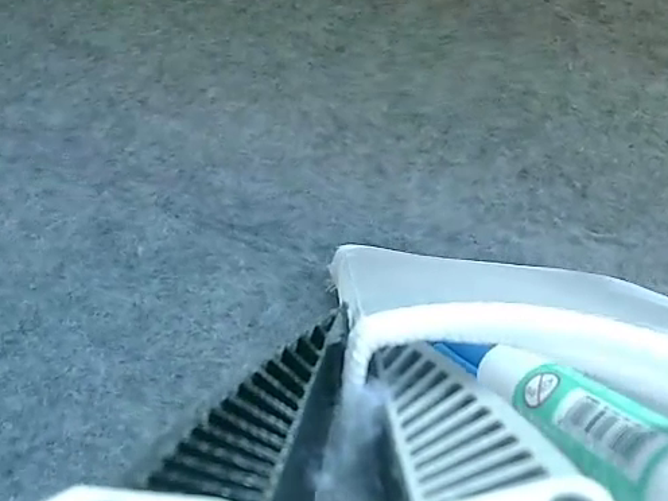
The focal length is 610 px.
Prompt: From where this photo was taken, how far away is the spot at x=6, y=43?
[1] 0.731 metres [2] 0.376 metres [3] 1.422 metres
Response: 2

Prompt: does the spot at x=263, y=220 sit further than 0.18 metres away from the lens
[1] Yes [2] No
Response: 1

Prompt: Give the depth of the spot at x=155, y=154 relative to the camera.
[1] 0.333 metres [2] 0.121 metres [3] 0.201 metres
Response: 1

